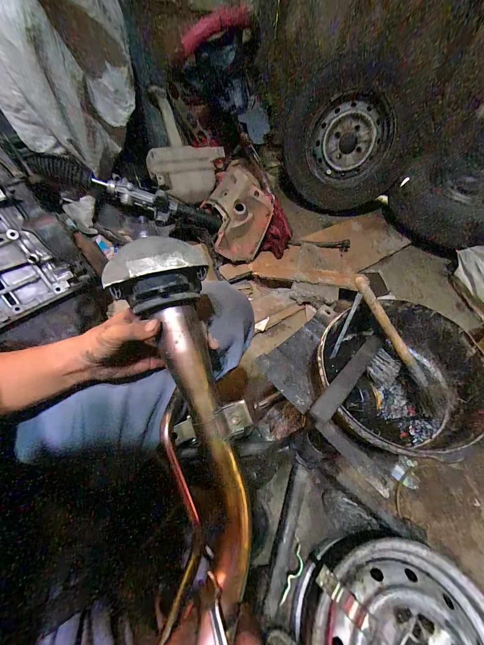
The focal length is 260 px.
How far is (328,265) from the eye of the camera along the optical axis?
0.910 meters

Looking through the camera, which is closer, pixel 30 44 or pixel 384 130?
pixel 30 44

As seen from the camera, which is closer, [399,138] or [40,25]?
[40,25]

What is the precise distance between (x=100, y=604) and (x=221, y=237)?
935 mm

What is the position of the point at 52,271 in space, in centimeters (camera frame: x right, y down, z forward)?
(-45.6, -12.2, 61.9)

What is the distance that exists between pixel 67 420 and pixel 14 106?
0.784 m

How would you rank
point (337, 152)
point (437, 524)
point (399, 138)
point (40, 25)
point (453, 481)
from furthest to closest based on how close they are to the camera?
point (337, 152) > point (399, 138) > point (453, 481) > point (437, 524) > point (40, 25)

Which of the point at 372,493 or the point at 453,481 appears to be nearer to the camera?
the point at 372,493

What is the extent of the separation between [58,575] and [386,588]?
20.90 inches

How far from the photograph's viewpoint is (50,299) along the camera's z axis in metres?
0.618

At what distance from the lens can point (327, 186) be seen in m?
1.144

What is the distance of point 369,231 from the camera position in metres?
1.151

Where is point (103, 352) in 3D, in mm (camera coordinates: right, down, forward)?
(-139, 31, 258)

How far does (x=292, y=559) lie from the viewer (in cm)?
57.1

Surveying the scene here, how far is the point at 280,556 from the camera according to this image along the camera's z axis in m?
0.496

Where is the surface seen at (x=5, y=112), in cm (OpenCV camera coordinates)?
(-58.6, -51.9, 63.5)

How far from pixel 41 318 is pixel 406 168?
54.20 inches

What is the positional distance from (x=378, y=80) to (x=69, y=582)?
1.384 metres

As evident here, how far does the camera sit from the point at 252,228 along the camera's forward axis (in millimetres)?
975

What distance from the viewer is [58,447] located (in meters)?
0.333

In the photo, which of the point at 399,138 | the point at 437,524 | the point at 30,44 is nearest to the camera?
the point at 30,44

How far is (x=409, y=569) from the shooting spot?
0.496 m

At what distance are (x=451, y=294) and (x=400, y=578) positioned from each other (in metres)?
0.940
